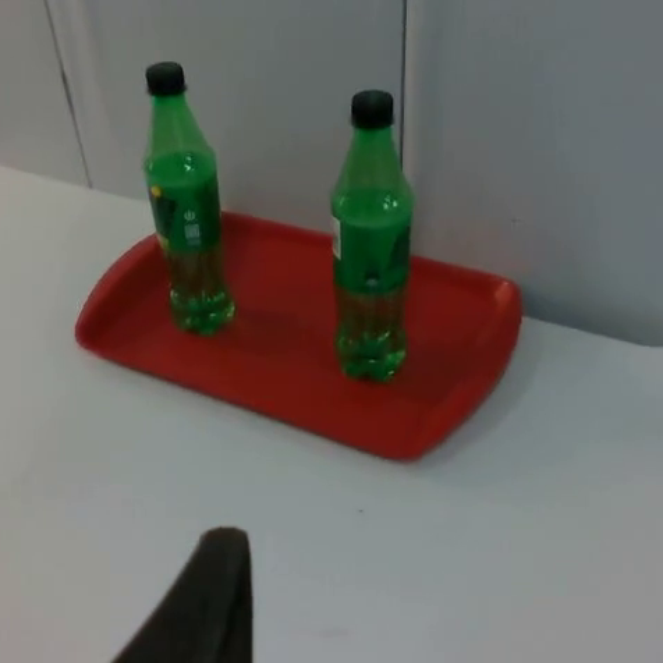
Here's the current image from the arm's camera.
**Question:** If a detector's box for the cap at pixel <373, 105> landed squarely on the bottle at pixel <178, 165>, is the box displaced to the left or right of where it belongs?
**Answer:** left

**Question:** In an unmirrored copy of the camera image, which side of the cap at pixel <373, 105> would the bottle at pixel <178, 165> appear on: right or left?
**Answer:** left

